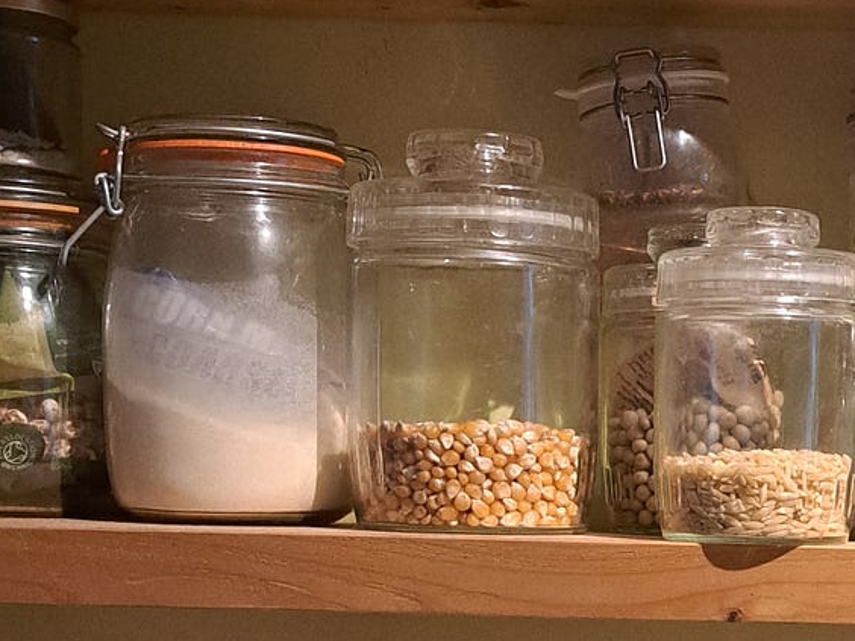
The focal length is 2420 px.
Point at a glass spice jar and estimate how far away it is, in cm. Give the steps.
Pixel: (473, 341)
Edge pixels: (472, 529), (473, 132)
Size in pixels = √((473 - 472)² + (529 - 132)²) = 397 px
Real size ≈ 15.7 cm
Depth = focal length · real size / size in pixels = 2420 · 15.7 / 397 = 95.7 cm
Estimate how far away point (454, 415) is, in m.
0.957
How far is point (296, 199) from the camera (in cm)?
95.1
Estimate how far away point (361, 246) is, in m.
0.954
